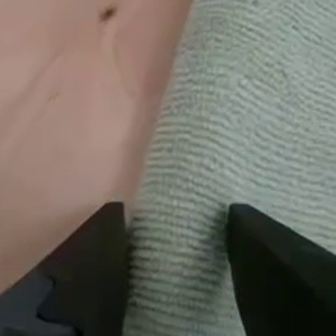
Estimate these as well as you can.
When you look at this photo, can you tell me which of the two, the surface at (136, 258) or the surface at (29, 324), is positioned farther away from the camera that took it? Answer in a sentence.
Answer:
Of the surface at (136, 258) and the surface at (29, 324), the one farther from the camera is the surface at (136, 258).
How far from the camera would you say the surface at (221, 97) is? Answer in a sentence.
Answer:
The depth at the surface at (221, 97) is 123mm.
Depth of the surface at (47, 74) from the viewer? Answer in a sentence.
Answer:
The estimated depth of the surface at (47, 74) from the camera is 117mm.
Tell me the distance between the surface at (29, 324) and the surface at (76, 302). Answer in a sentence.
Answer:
The segment joining the surface at (29, 324) and the surface at (76, 302) has a length of 13mm.
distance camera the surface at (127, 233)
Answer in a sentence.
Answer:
From the viewpoint of this photo, the surface at (127, 233) is 114mm away.
